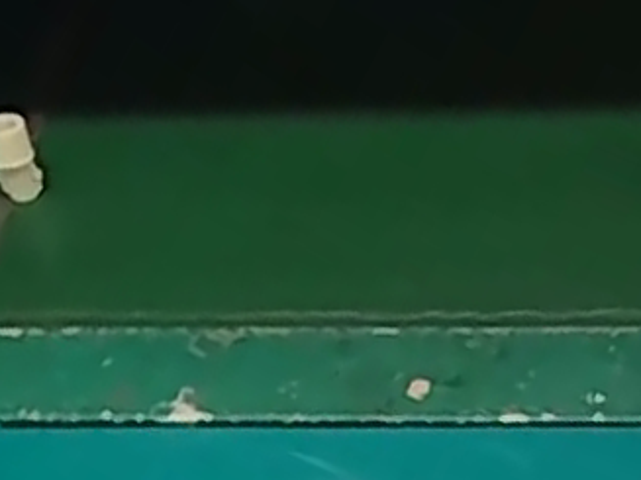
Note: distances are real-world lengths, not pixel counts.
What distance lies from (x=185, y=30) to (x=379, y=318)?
398mm

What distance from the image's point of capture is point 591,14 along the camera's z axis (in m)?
0.73

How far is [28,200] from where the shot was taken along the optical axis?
63.2 cm

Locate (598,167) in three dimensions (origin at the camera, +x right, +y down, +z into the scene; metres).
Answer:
(0.128, -0.034, 0.577)

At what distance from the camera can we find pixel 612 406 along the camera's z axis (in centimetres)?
49.3

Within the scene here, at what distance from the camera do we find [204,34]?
2.905 ft

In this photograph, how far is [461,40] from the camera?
80.0 cm

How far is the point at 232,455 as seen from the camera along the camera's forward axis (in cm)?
50.1

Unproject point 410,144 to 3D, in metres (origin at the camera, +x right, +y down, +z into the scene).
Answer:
(0.042, -0.045, 0.595)

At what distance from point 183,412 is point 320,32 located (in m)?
0.39

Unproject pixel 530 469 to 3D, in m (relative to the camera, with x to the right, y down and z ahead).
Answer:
(0.081, 0.088, 0.480)

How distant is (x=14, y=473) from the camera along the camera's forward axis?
1.680ft

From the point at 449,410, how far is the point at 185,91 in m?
0.48

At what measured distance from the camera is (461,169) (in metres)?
0.58

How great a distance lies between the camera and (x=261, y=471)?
49.4 centimetres
